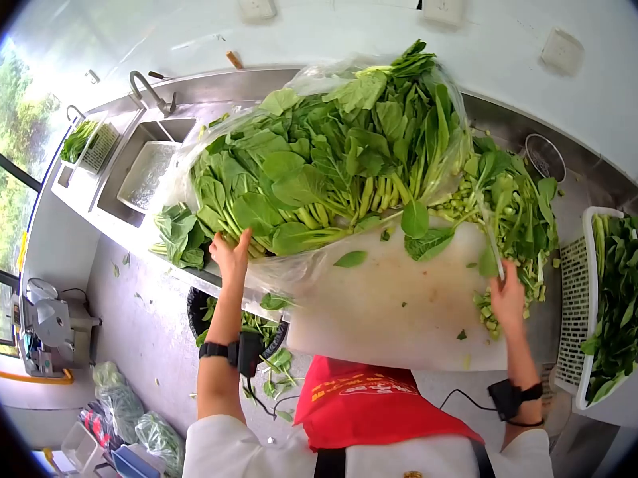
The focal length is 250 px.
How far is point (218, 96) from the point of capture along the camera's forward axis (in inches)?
33.37

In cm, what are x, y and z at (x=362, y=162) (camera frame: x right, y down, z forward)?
(7.5, -13.3, 40.7)

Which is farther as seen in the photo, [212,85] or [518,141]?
[212,85]

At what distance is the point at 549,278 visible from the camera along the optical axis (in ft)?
1.48

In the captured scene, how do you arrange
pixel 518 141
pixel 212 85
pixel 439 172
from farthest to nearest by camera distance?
pixel 212 85
pixel 518 141
pixel 439 172

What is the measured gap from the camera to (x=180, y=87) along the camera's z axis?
0.84m

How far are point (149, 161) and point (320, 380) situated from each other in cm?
128.4

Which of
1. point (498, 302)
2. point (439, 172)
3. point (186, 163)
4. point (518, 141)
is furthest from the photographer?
point (518, 141)

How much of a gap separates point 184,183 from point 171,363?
5.187 feet

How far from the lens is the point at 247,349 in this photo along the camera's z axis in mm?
343

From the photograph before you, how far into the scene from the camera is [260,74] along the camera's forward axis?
77.3cm

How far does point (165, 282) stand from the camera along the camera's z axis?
1.66m

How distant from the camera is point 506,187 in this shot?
45.8 centimetres

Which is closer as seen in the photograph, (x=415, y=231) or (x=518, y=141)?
(x=415, y=231)

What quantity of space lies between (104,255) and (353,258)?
2801mm

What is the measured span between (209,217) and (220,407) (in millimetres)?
384

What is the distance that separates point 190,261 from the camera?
62.9 cm

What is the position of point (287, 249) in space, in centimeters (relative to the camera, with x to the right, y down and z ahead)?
(-6.6, 2.2, 50.8)

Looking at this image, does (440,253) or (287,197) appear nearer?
(287,197)

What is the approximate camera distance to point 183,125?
1.02 meters

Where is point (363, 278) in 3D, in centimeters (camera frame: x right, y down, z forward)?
(9.8, 8.7, 53.5)

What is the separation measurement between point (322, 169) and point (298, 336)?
36.8 cm

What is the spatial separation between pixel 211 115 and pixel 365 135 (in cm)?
76.2
